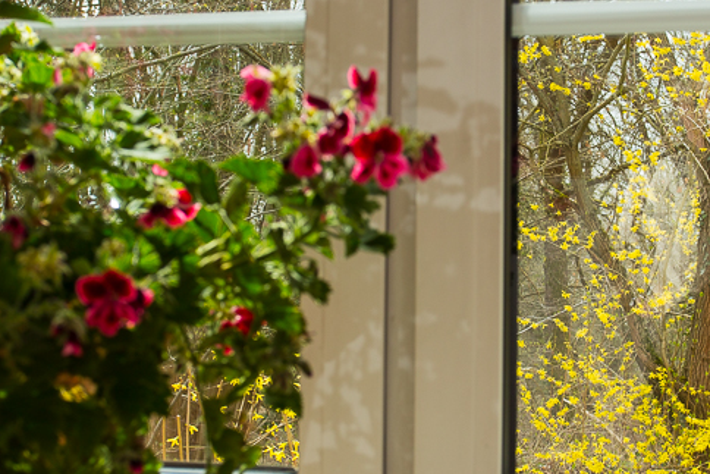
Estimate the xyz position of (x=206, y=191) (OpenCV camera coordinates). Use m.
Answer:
(-0.10, -0.03, 0.82)

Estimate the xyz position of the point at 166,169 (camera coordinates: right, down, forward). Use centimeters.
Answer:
(-13, -5, 85)

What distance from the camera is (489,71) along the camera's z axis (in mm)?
1106

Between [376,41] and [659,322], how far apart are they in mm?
378

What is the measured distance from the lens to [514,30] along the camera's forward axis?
1.12 m

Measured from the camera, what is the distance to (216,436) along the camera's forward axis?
84cm

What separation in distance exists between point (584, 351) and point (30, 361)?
1.81 feet

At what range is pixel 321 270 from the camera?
113cm

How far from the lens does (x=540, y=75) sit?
113 centimetres

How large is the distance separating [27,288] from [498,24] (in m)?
0.55

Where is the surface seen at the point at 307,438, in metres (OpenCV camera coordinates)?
(-0.05, 0.19, 1.15)

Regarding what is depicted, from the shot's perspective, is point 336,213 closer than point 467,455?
Yes

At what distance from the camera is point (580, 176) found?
3.66 feet

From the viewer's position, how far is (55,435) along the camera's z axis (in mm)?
748

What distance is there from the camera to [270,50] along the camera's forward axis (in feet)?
4.01

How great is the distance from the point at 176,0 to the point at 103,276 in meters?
0.59

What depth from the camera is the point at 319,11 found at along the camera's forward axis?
1.16 m

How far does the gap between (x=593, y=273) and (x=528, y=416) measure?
0.49ft

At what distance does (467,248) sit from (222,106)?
31 cm

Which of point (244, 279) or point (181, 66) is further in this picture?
point (181, 66)

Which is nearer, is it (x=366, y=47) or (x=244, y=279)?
(x=244, y=279)
